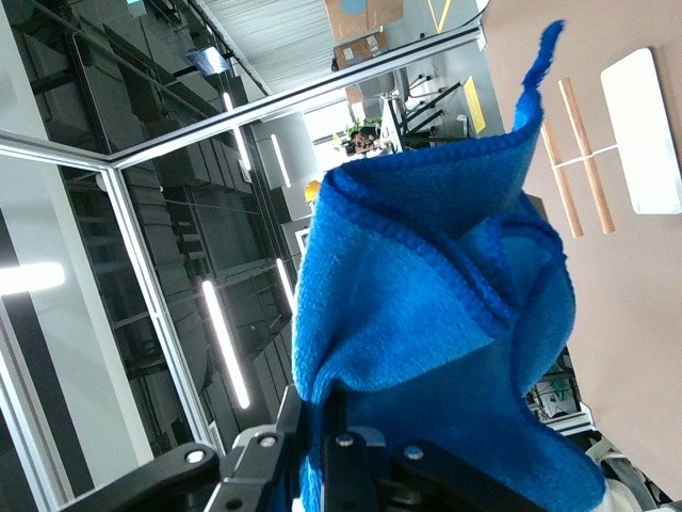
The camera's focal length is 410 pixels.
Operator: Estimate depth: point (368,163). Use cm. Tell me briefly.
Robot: About 12.1 cm from the camera.
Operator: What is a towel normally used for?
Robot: It is normally used for drying or wiping things.
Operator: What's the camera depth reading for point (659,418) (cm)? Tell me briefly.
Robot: I'd say 83.1 cm.
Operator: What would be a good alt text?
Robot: A gripper holds up a bright blue cloth in a room with glass panels and tube lights.
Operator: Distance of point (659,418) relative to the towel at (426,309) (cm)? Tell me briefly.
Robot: Looks like 98.6 cm.
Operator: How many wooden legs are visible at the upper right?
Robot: Two wooden legs are visible there.
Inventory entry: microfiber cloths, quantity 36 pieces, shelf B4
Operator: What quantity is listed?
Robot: The listed quantity is 36 pieces.
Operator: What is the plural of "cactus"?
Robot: The plural can be "cacti" or "cactuses".
